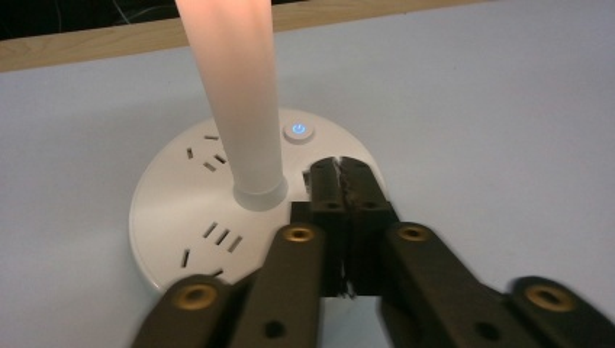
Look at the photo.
(1) In this picture, how far from the camera is the spot at <599, 200>? In metres, please. No need to be exact. Tell me briefly.
Solution: It's roughly 0.18 m from the lens.
(2) Distance between the spot at <573, 215> and the glowing blue power button at <296, 131> please
In metres, please. No need to be exact. Tell me briefly.
Solution: It comes to 0.16 m.
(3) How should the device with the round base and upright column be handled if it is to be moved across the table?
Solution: Support it by the base and keep it upright
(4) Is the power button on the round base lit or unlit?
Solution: Lit
(5) How far is the glowing blue power button at <296, 131> from where the picture was taken? In metres, please. No need to be exact. Tell me briefly.
Solution: Depth: 0.16 m.
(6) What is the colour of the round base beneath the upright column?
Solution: White
(7) Give the 3D distance separating the spot at <193, 50> and the spot at <93, 289>. In metres, please. No need to be exact. Tell me briefly.
Solution: Around 0.13 m.
